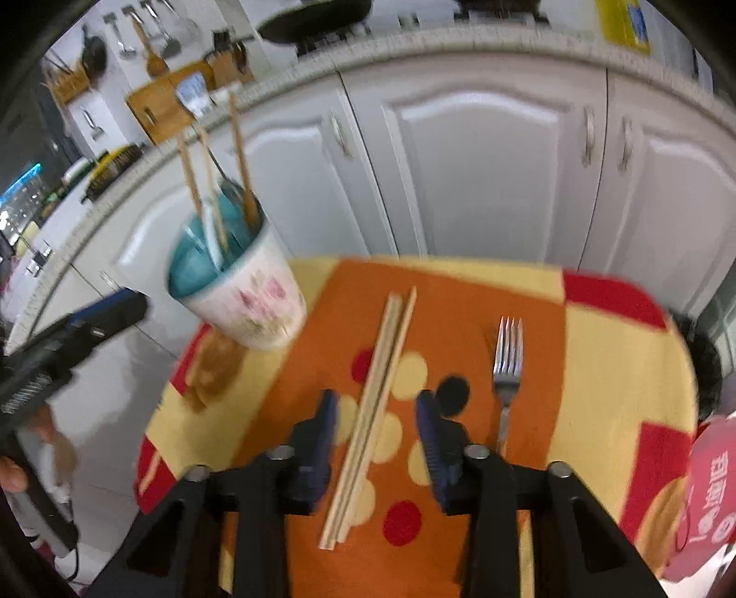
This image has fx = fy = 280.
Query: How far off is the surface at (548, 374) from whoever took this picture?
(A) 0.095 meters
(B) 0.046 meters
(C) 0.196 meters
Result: C
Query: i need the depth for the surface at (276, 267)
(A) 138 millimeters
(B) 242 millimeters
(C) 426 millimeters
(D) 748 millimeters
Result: B
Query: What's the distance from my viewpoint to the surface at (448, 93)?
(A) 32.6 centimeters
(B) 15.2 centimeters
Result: A
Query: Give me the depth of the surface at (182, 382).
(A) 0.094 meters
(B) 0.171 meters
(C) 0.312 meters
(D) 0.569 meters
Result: C
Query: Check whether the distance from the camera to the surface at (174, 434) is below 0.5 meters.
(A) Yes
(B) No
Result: A
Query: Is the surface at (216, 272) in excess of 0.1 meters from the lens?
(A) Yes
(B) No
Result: A
